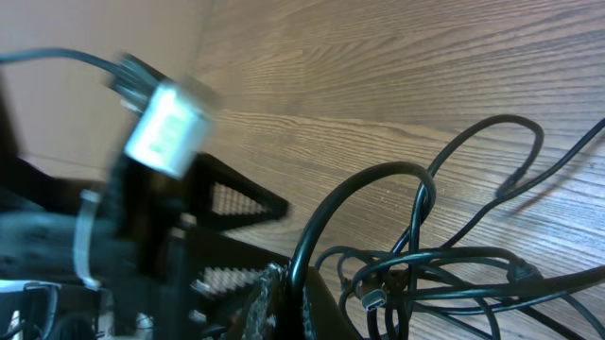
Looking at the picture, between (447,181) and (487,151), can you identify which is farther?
(447,181)

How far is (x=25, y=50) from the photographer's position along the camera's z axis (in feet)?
2.13

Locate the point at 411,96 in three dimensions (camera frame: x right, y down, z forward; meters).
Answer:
(0.136, -0.087, 0.371)

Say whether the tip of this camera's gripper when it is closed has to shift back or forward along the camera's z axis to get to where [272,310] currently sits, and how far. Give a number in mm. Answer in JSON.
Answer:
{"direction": "back", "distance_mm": 29}

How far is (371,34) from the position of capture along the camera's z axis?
437 mm

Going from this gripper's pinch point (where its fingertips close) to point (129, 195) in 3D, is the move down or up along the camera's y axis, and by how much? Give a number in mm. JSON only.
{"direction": "up", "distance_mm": 22}

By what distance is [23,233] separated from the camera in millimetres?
148

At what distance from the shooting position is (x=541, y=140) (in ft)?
0.89

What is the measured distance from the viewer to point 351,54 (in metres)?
0.46

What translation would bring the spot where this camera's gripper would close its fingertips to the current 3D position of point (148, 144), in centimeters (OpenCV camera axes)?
(-6.9, -4.6, 4.5)

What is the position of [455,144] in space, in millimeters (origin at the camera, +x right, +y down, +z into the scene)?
(143, -22, 280)

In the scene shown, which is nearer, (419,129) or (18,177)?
(18,177)

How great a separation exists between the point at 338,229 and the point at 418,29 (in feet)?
0.90

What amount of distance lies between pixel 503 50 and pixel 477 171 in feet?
0.42

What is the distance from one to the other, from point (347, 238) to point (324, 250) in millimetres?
41

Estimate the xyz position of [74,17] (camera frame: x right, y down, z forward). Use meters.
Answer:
(-0.514, -0.344, 0.691)

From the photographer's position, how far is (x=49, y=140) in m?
0.70

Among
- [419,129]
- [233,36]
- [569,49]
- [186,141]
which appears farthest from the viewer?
[233,36]

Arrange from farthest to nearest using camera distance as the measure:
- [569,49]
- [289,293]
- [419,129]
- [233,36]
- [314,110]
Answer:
1. [233,36]
2. [314,110]
3. [419,129]
4. [569,49]
5. [289,293]

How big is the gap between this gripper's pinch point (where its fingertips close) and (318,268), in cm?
33.9

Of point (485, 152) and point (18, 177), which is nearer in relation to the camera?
point (18, 177)

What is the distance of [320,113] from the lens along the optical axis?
0.47m

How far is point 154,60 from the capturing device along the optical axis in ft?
2.68

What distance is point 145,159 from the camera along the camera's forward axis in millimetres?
142

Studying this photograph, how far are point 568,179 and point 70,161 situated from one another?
914mm

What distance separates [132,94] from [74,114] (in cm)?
73.5

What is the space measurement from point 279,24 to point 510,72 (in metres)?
0.45
